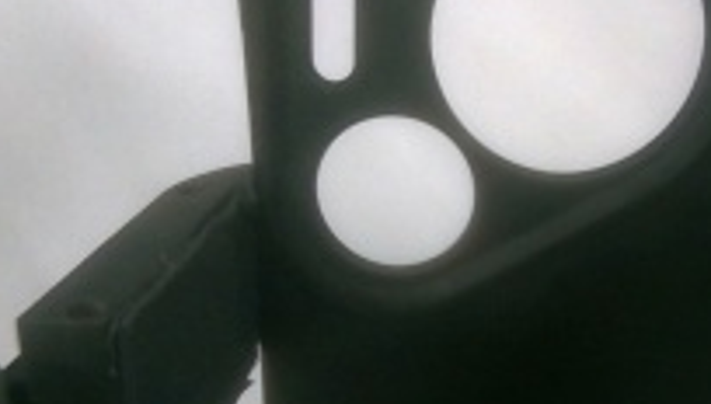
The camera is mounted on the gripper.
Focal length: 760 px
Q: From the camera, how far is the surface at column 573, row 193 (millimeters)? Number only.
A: 80
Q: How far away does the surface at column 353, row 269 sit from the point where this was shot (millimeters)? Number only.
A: 88
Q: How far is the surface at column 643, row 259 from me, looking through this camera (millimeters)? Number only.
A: 81
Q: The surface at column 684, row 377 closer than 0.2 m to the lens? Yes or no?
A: yes
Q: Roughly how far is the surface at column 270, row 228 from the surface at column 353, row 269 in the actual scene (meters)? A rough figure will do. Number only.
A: 0.01
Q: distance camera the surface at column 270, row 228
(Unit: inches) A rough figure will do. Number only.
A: 4
